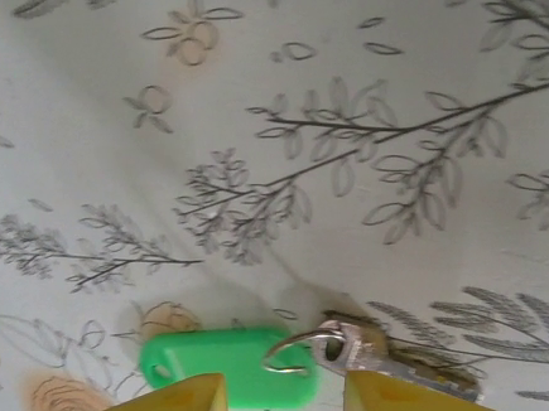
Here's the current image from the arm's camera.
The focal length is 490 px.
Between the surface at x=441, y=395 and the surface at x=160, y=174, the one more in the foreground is the surface at x=441, y=395.
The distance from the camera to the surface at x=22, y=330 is 6 in.
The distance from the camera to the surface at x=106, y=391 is 5 in.
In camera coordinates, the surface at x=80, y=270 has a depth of 5 in.
